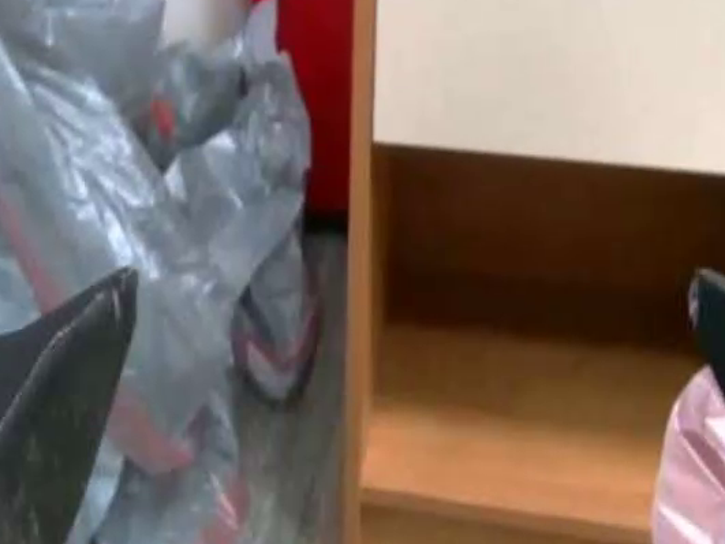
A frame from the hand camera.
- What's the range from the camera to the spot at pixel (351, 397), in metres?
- around 0.49 metres
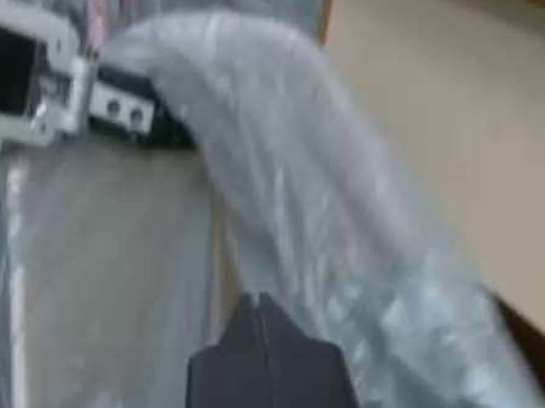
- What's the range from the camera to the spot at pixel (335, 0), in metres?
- around 0.53 metres
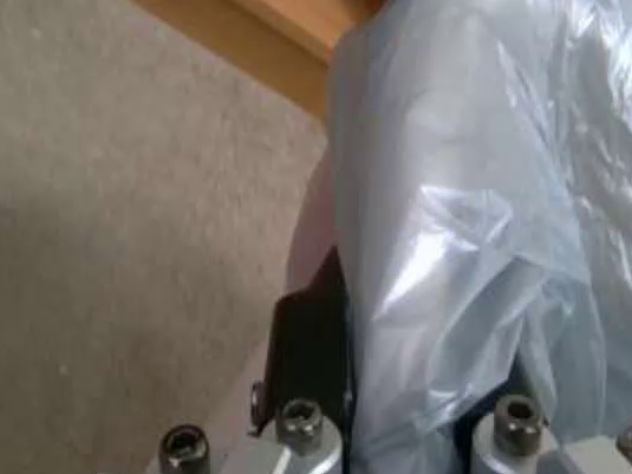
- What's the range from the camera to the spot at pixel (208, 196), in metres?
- around 0.40 metres
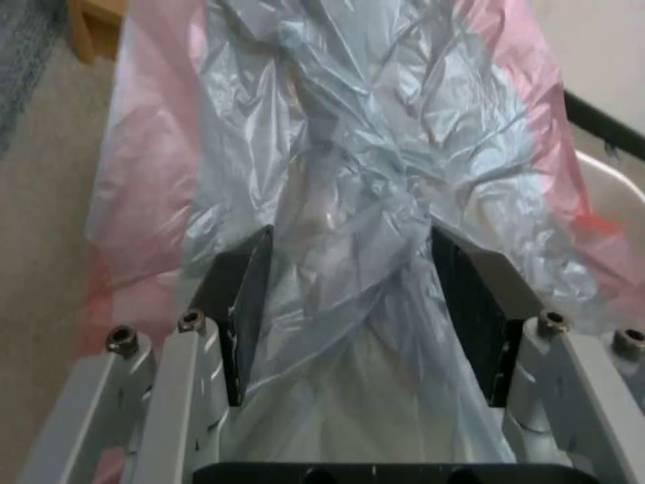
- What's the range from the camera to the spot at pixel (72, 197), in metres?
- around 0.36 metres
